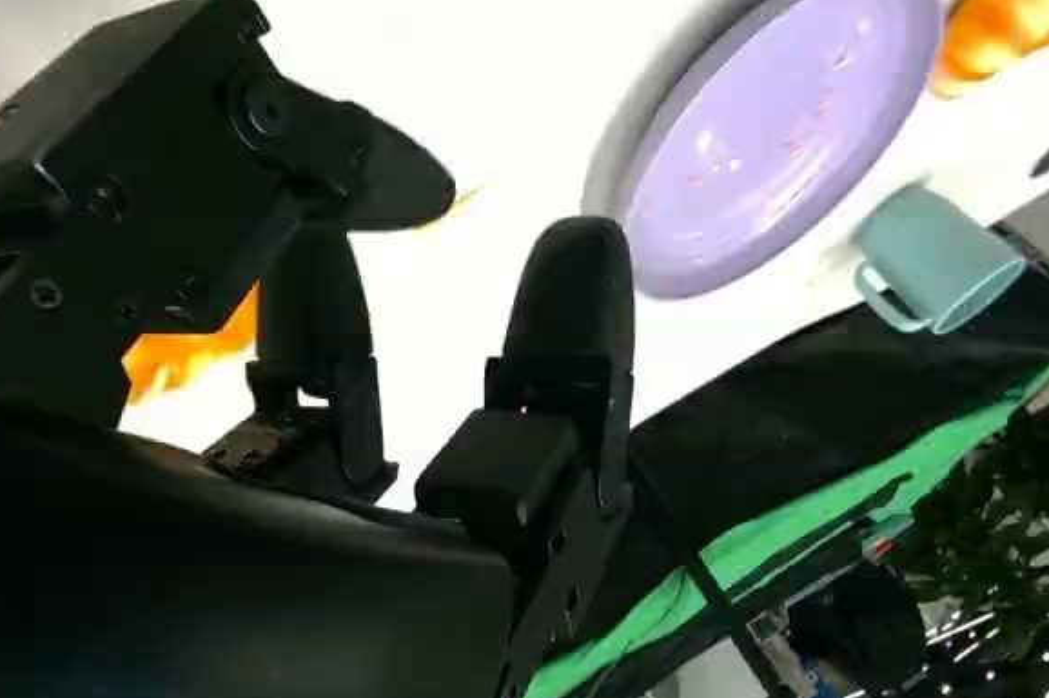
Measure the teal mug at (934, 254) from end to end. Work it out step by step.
Physical size ≈ 9.4 cm
Edge pixels: (876, 313), (971, 218)
Size in the image = sqrt((971 - 876)^2 + (313 - 218)^2) = 134 px
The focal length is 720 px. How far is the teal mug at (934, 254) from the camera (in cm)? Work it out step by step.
Depth = focal length * physical size / size in the image = 720 * 9.4 / 134 = 50.5 cm
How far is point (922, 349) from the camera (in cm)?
98.2
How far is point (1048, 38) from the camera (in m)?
0.377
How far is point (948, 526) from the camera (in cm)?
377.5
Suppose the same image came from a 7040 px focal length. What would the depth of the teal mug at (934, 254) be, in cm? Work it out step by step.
Depth = focal length * physical size / size in the image = 7040 * 9.4 / 134 = 493.9 cm
